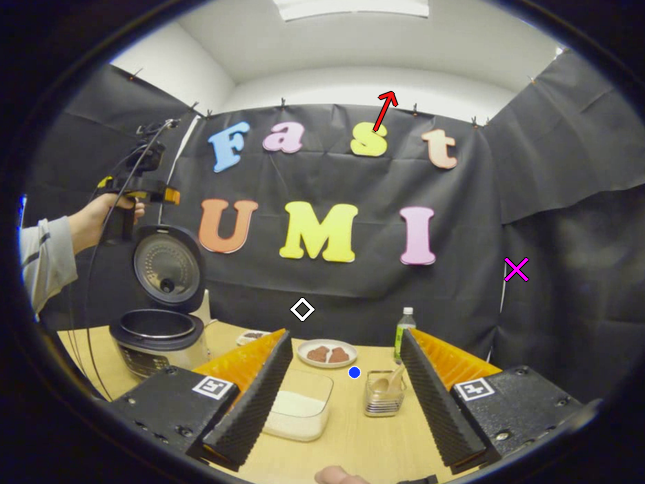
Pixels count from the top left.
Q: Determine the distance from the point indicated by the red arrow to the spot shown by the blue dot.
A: 177.6cm
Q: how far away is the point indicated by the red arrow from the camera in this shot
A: 115.0cm
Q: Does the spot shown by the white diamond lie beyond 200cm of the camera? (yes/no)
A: no
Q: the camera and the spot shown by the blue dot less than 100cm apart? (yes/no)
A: yes
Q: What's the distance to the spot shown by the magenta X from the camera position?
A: 71.2cm
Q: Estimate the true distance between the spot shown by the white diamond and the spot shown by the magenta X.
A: 103.0cm
